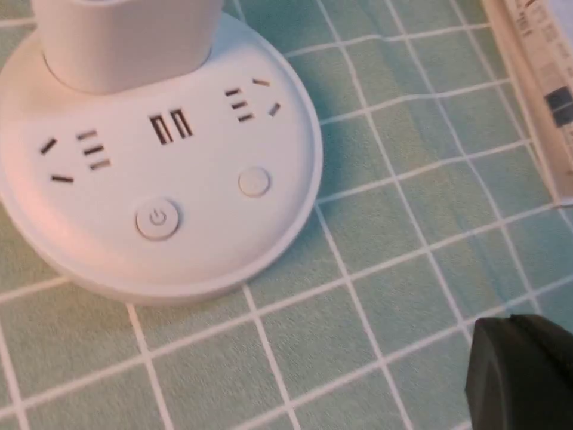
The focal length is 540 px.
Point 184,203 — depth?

about 8.2 in

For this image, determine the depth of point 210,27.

about 8.1 in

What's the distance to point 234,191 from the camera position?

about 8.5 in

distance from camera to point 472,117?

about 11.8 in

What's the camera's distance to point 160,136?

about 8.4 in

